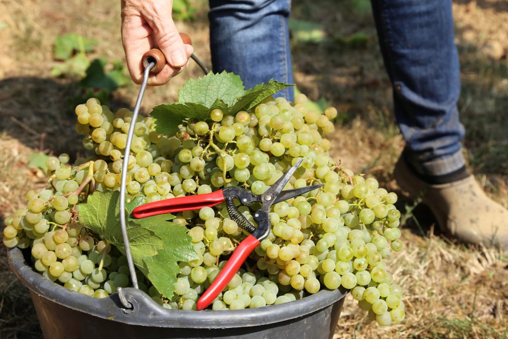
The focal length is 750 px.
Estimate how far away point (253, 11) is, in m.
1.114
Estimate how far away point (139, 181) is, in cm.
87.0
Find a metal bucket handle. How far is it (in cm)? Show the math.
Pixel: (123, 177)
Endpoints: (123, 305), (154, 62)
Apparent size = √((154 − 123)² + (305 − 62)²) = 245 px
Physical size ≈ 24.7 cm
Depth = focal length × physical size / apparent size = 750 × 24.7 / 245 = 75.6 cm
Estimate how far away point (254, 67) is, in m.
1.142
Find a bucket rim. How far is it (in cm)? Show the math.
Pixel: (157, 311)
Endpoints: (18, 278), (338, 301)
Apparent size = √((338 − 18)² + (301 − 278)²) = 321 px
Physical size ≈ 31.9 cm
Depth = focal length × physical size / apparent size = 750 × 31.9 / 321 = 74.5 cm
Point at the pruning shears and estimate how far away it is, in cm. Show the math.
Pixel: (235, 216)
Endpoints: (133, 216), (322, 184)
Apparent size = √((322 − 133)² + (216 − 184)²) = 192 px
Physical size ≈ 20.7 cm
Depth = focal length × physical size / apparent size = 750 × 20.7 / 192 = 80.9 cm
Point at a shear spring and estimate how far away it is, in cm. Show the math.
Pixel: (238, 216)
Endpoints: (224, 198), (252, 233)
Apparent size = √((252 − 224)² + (233 − 198)²) = 45 px
Physical size ≈ 4.8 cm
Depth = focal length × physical size / apparent size = 750 × 4.8 / 45 = 80.0 cm
